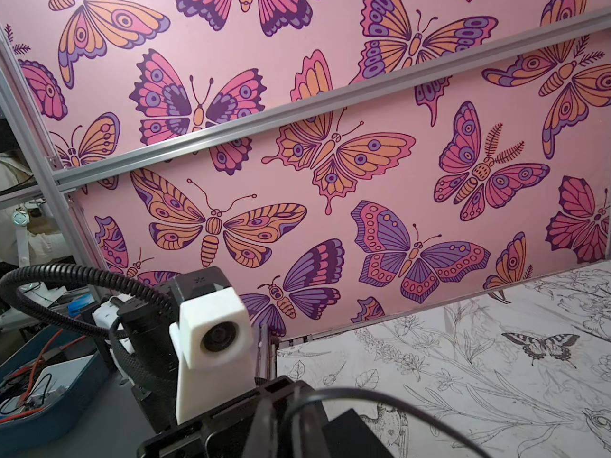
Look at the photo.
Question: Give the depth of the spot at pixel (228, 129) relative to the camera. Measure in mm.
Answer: 539 mm or so.

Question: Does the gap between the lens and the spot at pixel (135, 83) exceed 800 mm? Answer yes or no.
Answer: no

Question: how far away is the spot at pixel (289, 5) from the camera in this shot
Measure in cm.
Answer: It's roughly 52 cm from the lens.

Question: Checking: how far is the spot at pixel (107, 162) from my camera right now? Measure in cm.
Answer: Somewhere near 53 cm.

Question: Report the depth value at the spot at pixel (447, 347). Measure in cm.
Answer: I'd estimate 52 cm.

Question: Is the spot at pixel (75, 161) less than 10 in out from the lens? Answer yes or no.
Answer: no

